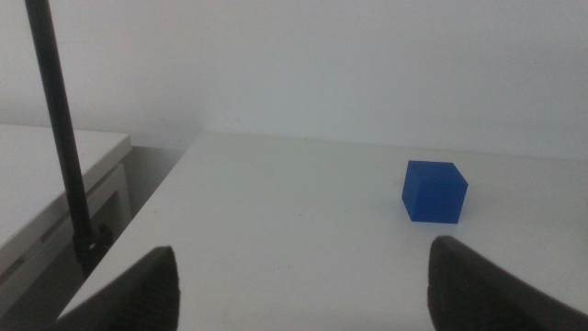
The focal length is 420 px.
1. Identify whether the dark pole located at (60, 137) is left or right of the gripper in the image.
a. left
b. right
a
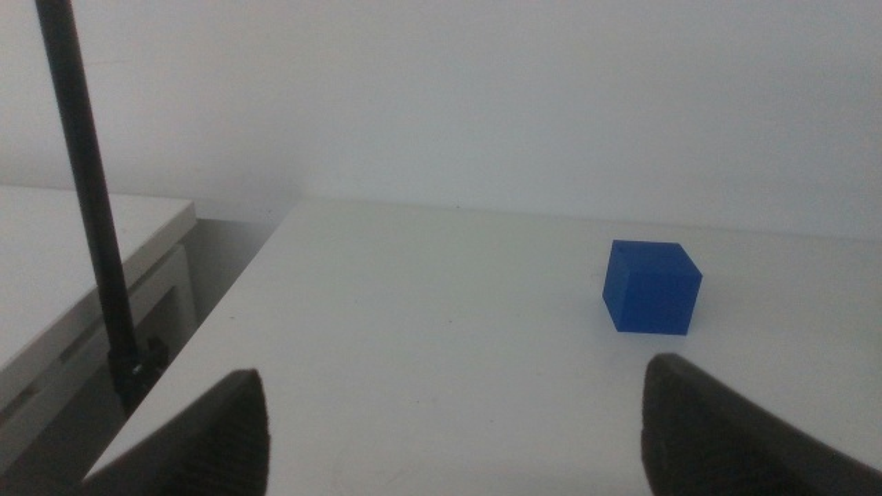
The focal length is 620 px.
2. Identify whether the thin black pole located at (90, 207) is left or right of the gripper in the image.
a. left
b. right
a
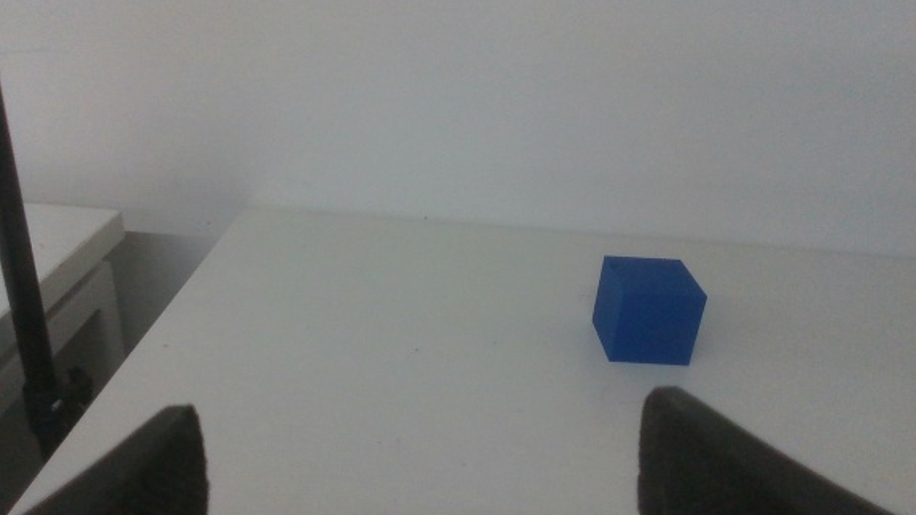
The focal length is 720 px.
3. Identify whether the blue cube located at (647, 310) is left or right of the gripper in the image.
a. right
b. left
a
